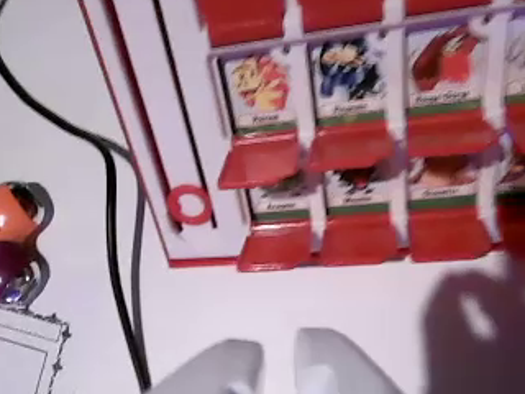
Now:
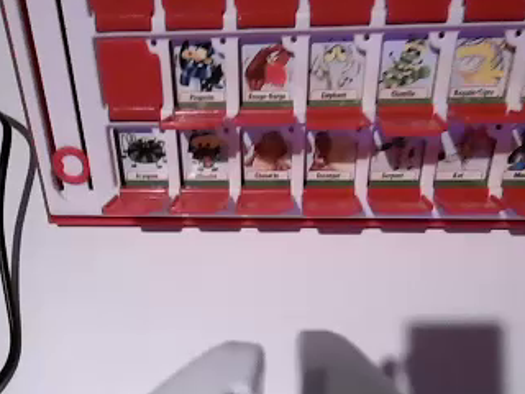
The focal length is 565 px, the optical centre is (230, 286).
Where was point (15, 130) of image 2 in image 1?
[117, 156]
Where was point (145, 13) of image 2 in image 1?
[274, 15]
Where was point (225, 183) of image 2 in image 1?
[384, 206]
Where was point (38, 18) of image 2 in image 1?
[137, 39]
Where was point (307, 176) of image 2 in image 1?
[498, 189]
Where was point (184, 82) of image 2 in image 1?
[326, 93]
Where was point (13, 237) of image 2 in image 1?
[131, 281]
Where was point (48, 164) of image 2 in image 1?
[163, 207]
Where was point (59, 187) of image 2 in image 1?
[178, 229]
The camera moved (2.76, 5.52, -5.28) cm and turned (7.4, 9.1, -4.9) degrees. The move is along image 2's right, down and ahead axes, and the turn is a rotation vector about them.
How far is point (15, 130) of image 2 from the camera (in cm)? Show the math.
In image 1: (117, 156)
Lens distortion: small
Without the rotation = (117, 156) rotated by (-7.4, -9.1, 4.9) degrees = (32, 214)
Disparity in y = 214 - 130 = 84 px
Pixels from centre = 214 - 286 = -72 px
Depth = (focal length × move down - pixels from centre × move ahead) / disparity = (565 × 5.52 - (-72) × (-5.28)) / 84 = (3118.8 - 380.16) / 84 = 2738.64 / 84 = 32.6 cm
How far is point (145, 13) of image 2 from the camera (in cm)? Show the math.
In image 1: (274, 15)
Lens distortion: small
Without the rotation = (274, 15) rotated by (-7.4, -9.1, 4.9) degrees = (203, 101)
Disparity in y = 101 - 13 = 88 px
Pixels from centre = 101 - 286 = -185 px
Depth = (focal length × move down - pixels from centre × move ahead) / disparity = (565 × 5.52 - (-185) × (-5.28)) / 88 = (3118.8 - 976.8) / 88 = 2142 / 88 = 24.3 cm
